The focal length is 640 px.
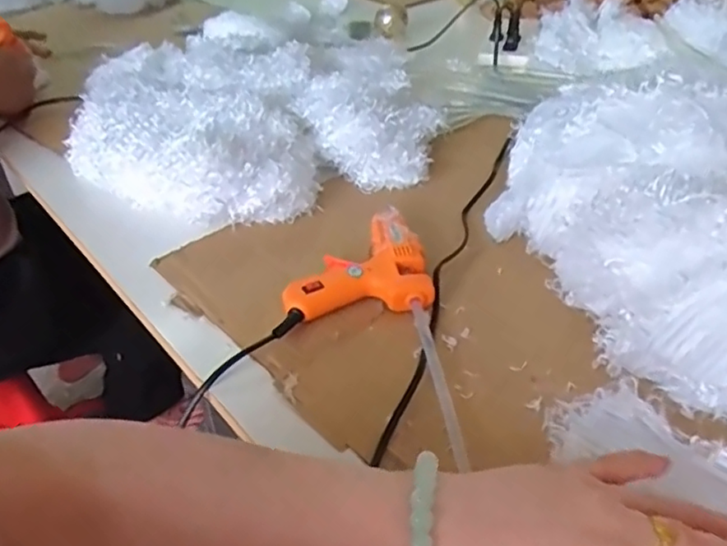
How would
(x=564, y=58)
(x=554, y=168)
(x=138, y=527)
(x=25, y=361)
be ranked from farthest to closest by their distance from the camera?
(x=25, y=361) → (x=564, y=58) → (x=554, y=168) → (x=138, y=527)

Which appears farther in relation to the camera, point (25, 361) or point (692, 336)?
point (25, 361)

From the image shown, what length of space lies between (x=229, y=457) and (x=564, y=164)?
1.182 ft

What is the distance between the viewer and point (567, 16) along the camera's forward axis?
95.2 centimetres

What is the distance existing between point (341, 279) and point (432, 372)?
115 mm

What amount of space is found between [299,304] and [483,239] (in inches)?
7.39

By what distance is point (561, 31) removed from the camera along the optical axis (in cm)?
92.9

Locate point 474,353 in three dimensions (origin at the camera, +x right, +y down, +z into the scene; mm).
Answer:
(79, 57, 454)

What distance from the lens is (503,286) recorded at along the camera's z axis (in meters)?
0.513

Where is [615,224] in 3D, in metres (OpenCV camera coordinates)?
(0.167, -0.032, 0.424)

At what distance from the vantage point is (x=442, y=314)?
48.2 centimetres

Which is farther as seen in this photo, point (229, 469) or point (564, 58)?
point (564, 58)

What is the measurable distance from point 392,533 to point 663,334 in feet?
0.734

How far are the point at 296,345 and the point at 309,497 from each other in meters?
0.207

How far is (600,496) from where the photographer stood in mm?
277

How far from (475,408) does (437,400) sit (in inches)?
1.09

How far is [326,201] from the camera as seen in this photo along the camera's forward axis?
0.633 m

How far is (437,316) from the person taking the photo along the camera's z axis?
480mm

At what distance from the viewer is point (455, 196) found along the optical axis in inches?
24.99

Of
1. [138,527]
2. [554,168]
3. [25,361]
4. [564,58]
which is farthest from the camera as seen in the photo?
[25,361]

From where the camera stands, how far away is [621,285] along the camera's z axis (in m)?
0.442

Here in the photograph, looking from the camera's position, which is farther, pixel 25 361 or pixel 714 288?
pixel 25 361

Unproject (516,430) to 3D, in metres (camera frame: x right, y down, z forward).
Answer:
(0.096, 0.099, 0.400)
